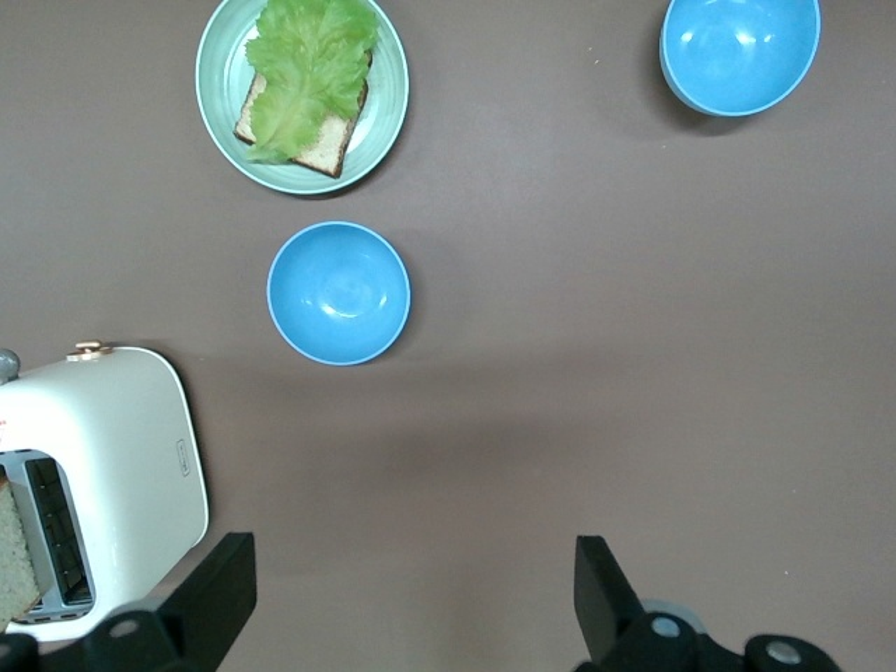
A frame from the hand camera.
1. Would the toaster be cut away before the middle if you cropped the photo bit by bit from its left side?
Yes
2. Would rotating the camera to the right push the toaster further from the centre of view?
Yes
